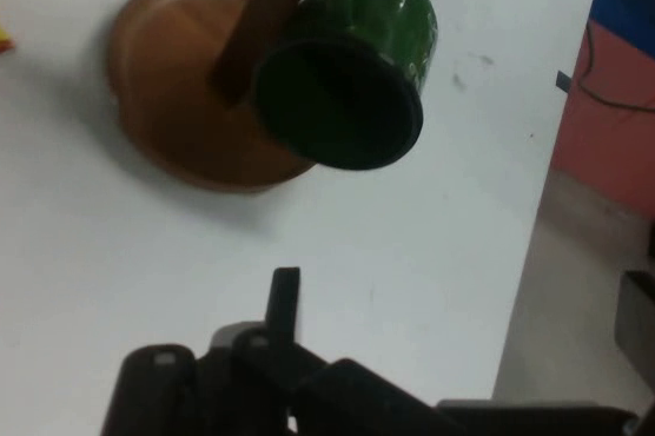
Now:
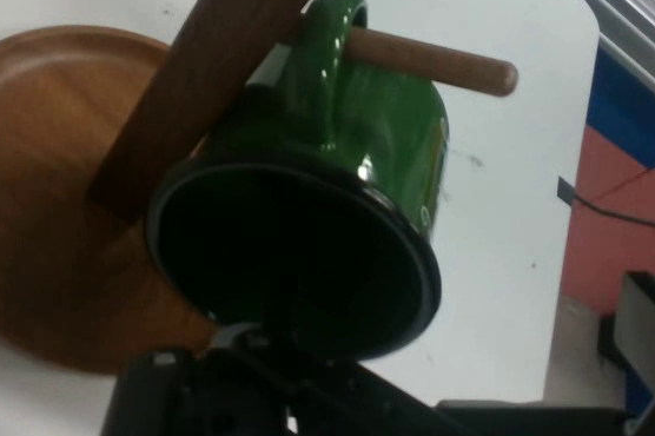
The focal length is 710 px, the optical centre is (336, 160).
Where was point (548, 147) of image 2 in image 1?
[550, 49]
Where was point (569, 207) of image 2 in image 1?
[565, 93]
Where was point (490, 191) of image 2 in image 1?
[498, 83]
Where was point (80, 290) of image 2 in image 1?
[210, 139]
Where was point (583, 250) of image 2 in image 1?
[630, 161]
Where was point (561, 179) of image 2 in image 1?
[560, 73]
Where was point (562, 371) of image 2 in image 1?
[612, 272]
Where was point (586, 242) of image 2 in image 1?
[632, 153]
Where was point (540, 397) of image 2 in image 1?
[531, 225]
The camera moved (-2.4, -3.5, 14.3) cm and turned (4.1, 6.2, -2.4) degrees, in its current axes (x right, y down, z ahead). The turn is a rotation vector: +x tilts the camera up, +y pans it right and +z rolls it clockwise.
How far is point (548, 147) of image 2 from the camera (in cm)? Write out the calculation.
In image 1: (550, 49)
Lens distortion: small
Corrected for the turn = (550, 49) rotated by (-4.1, -6.2, 2.4) degrees = (470, 110)
Parallax in x = 470 - 548 = -78 px
Pixels from centre = 470 - 336 = 134 px
Depth = (focal length × move right - pixels from centre × move ahead) / parallax = (710 × (-2.4) - 134 × 14.3) / (-78) = (-1704 - 1916.2) / (-78) = -3620.2 / (-78) = 46.4 cm
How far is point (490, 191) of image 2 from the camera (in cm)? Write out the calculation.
In image 1: (498, 83)
Lens distortion: small
Corrected for the turn = (498, 83) rotated by (-4.1, -6.2, 2.4) degrees = (420, 140)
Parallax in x = 420 - 490 = -70 px
Pixels from centre = 420 - 336 = 84 px
Depth = (focal length × move right - pixels from centre × move ahead) / parallax = (710 × (-2.4) - 84 × 14.3) / (-70) = (-1704 - 1201.2) / (-70) = -2905.2 / (-70) = 41.5 cm
